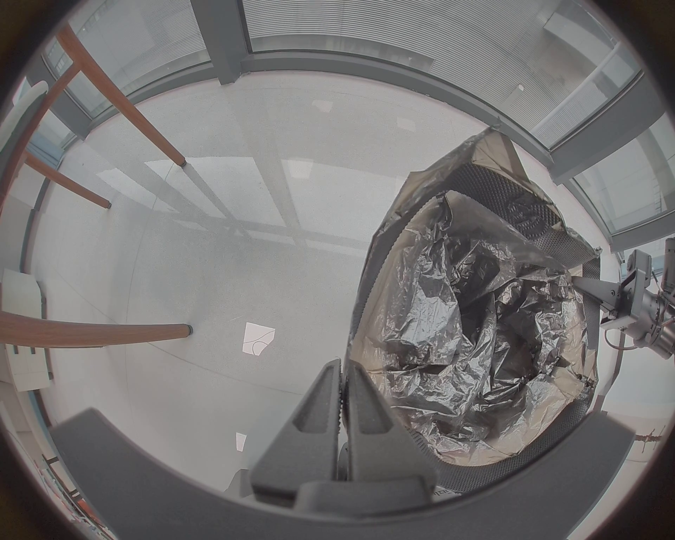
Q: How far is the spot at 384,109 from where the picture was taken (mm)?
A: 417 mm.
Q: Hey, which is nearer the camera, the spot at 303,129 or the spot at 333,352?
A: The spot at 333,352.
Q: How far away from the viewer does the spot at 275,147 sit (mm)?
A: 367 mm.
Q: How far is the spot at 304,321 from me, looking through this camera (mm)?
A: 317 mm.
